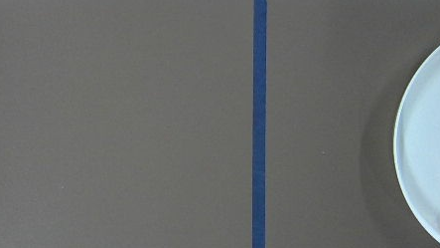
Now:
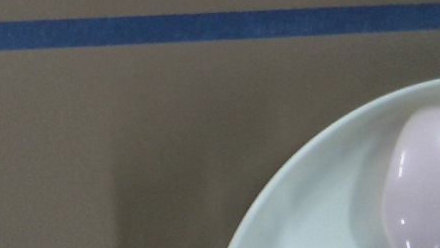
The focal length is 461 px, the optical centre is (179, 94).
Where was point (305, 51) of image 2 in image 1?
out of view
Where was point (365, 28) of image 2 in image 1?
out of view
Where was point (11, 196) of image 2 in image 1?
[303, 60]
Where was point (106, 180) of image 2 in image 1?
[347, 55]
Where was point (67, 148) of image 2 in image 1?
[330, 40]
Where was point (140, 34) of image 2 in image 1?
out of view
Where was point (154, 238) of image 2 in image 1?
[367, 83]
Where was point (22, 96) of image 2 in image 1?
[311, 15]
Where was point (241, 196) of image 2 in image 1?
[408, 66]
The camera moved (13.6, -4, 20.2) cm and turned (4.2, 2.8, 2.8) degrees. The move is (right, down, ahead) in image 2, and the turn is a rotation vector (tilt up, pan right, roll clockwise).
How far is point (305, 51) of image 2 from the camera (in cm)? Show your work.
Match in image 1: out of view, so can't triangulate
Depth by eye ≈ 16.6 cm
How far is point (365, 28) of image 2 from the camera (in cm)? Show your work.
Match in image 1: out of view, so can't triangulate
Depth by eye ≈ 16.7 cm
